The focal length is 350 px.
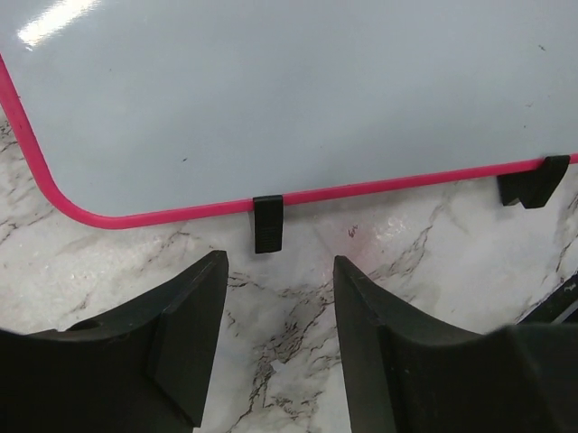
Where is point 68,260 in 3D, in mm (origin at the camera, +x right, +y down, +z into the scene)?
(-109, 19, 172)

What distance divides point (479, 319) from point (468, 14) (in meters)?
0.164

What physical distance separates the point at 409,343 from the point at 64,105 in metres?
0.134

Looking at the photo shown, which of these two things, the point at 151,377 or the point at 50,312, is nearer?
the point at 151,377

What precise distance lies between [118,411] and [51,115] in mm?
109

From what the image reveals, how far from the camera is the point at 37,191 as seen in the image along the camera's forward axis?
0.170 m

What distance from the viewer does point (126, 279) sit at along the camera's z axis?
176 mm

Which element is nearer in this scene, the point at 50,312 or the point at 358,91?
the point at 358,91

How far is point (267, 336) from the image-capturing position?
7.39 inches

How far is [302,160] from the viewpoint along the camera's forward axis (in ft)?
0.503

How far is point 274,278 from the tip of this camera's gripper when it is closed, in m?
0.042

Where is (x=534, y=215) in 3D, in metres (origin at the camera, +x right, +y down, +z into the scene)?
(0.152, -0.004, 0.219)

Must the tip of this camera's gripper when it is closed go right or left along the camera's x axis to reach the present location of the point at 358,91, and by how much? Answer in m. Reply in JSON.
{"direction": "right", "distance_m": 0.034}

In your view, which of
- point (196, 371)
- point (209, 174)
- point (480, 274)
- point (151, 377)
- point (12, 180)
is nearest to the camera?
point (151, 377)

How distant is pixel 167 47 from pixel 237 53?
0.024 meters

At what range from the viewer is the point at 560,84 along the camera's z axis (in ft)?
0.539

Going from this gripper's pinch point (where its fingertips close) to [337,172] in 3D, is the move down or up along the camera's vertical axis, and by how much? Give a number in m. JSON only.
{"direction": "up", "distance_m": 0.040}

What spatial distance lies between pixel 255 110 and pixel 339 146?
4.0 cm

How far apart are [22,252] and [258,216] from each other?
11.7 cm

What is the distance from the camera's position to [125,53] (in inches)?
4.73

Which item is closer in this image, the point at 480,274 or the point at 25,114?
the point at 25,114

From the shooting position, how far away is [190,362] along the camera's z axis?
0.097 meters

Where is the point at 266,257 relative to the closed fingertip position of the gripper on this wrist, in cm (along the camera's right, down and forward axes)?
(-0.7, 0.1, 4.0)

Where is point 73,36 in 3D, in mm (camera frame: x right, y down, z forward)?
(-71, -60, 115)

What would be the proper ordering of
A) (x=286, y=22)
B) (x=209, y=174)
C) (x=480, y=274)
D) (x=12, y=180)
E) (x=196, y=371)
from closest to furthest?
(x=196, y=371) < (x=286, y=22) < (x=209, y=174) < (x=12, y=180) < (x=480, y=274)

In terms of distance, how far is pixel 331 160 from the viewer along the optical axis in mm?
156

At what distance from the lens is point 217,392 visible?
0.598ft
